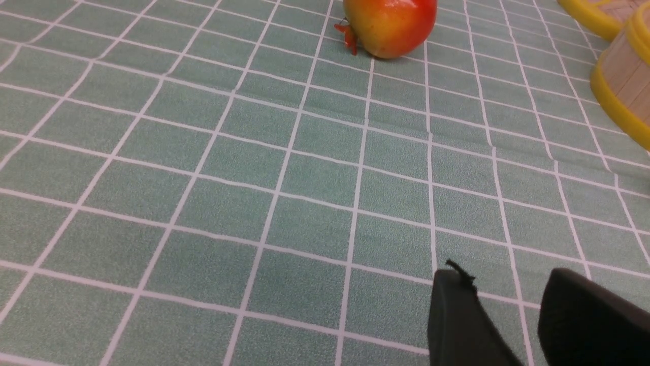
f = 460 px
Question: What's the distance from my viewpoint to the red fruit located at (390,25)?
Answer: 362mm

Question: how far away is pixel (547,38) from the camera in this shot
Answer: 500mm

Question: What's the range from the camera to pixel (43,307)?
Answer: 201mm

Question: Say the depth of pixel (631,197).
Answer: 338mm

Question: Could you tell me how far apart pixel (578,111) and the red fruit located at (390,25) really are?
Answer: 189mm

